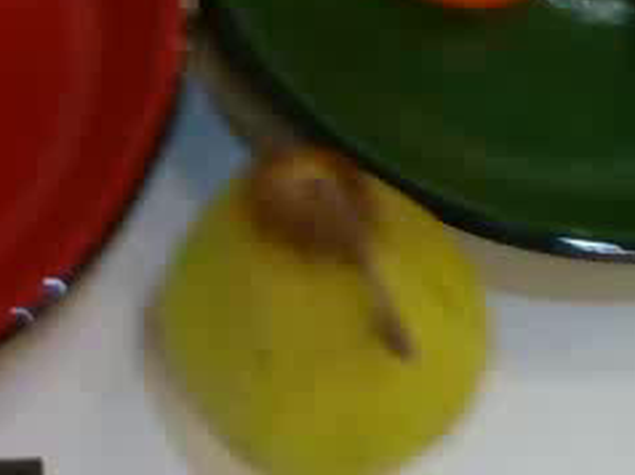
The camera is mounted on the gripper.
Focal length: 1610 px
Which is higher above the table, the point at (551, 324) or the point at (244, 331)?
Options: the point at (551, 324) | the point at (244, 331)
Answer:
the point at (244, 331)
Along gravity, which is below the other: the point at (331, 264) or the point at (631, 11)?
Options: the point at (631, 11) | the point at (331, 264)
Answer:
the point at (631, 11)
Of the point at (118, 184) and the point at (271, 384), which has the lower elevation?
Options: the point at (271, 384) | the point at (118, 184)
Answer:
the point at (118, 184)
